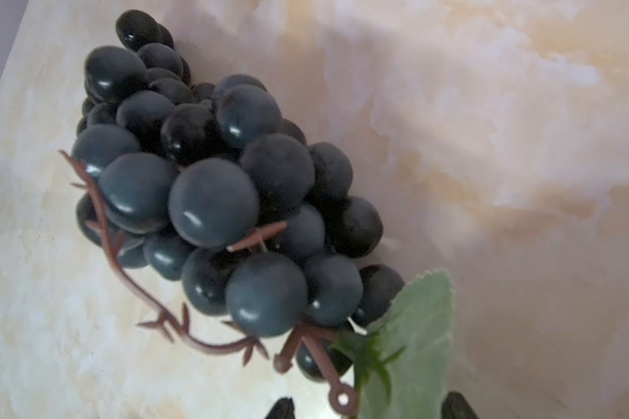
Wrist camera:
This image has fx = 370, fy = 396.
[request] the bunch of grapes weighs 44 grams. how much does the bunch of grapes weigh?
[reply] 44 grams
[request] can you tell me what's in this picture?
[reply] a bunch of dark, artificial-looking grapes with a brown stem and a green leaf is lying on a pale marbled surface.
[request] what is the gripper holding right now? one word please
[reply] nothing
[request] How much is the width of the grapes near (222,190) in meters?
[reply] 0.019
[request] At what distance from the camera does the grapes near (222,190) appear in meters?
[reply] 0.077
